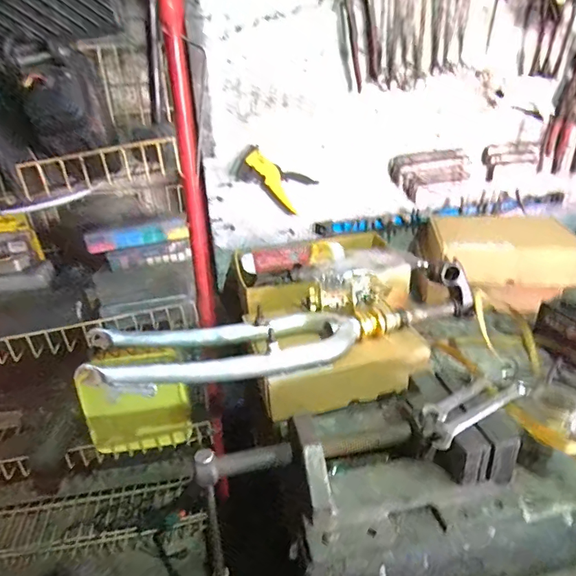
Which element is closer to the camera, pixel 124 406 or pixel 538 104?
pixel 124 406

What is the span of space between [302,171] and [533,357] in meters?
0.574

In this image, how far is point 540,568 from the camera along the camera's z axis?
54.1 cm

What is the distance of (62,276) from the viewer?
0.897 meters

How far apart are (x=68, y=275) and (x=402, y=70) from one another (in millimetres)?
790

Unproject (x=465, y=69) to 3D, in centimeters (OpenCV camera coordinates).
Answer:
(37.4, -45.9, 95.8)

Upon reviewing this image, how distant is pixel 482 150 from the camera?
1047 millimetres

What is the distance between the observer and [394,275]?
89.6 cm

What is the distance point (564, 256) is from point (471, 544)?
0.582 metres

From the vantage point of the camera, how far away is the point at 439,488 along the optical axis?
54.1cm

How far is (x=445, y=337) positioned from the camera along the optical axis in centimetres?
85.5

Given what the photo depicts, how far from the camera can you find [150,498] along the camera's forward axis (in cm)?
115.0

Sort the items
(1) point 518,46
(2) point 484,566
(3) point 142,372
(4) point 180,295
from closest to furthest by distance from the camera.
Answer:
(2) point 484,566, (3) point 142,372, (4) point 180,295, (1) point 518,46

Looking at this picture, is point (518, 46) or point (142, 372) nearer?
point (142, 372)

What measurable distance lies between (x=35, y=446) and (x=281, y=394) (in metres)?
0.514

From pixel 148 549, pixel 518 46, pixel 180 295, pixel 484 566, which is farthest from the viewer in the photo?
pixel 148 549

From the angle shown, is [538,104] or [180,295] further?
[538,104]

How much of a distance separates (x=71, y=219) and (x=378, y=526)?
0.799 meters

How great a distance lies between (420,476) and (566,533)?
0.178 metres

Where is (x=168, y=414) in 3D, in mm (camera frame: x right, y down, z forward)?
(-232, 246, 882)

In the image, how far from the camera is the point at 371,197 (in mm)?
1035

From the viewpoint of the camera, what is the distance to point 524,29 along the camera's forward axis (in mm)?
946

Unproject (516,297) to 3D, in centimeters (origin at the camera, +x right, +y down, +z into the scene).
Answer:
(47.7, 1.9, 95.1)
